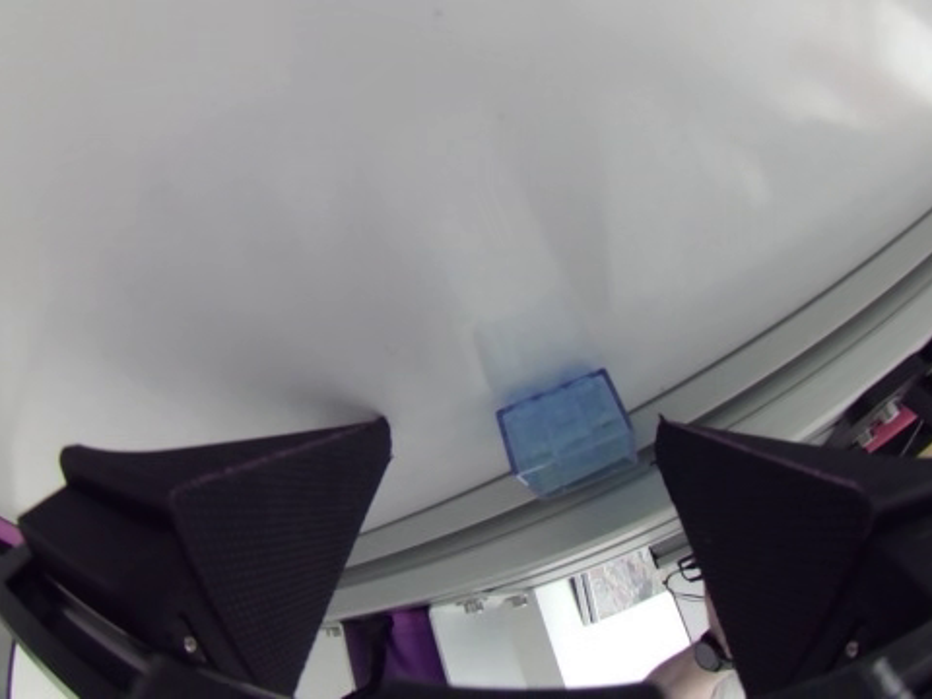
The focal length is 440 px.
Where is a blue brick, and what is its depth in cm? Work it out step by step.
Pixel: (569, 432)
Opposite edges: (510, 459), (625, 412)
Apparent size = √((625 − 510)² + (459 − 412)²) = 124 px
Real size ≈ 3.2 cm
Depth = focal length × real size / apparent size = 440 × 3.2 / 124 = 11.4 cm
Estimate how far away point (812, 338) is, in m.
0.125
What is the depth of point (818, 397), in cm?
11.7
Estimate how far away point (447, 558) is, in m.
0.154
